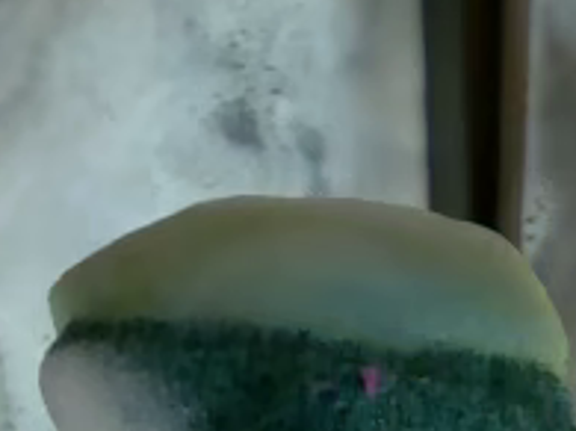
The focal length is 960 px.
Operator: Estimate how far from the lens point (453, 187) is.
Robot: about 12.4 inches
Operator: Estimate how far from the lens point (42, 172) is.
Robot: about 12.7 inches
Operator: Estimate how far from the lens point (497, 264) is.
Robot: about 4.0 inches
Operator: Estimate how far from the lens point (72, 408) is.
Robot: about 3.7 inches
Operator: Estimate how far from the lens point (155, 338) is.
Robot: about 3.5 inches
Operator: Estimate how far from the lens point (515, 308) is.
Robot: about 3.9 inches
